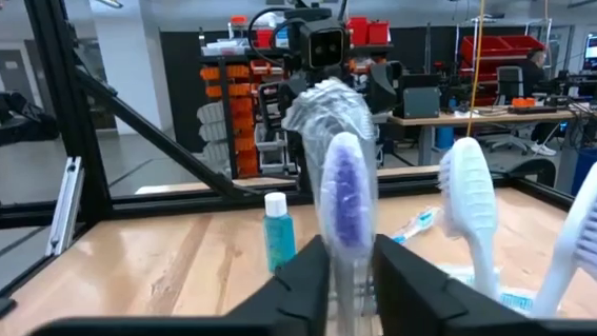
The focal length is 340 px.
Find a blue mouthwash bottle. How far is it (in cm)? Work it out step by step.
Pixel: (278, 223)
Endpoints: (264, 233), (292, 230)
Span in the image = √((292 − 264)² + (233 − 230)²) = 28 px
Physical span ≈ 3.1 cm
Distance from the camera = focal length × physical span / span in the image = 340 × 3.1 / 28 = 37.6 cm
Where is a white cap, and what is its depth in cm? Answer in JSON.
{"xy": [276, 198], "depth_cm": 35.5}
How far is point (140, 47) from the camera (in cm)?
427.9
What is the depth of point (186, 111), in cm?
383.3
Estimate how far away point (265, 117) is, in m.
0.403
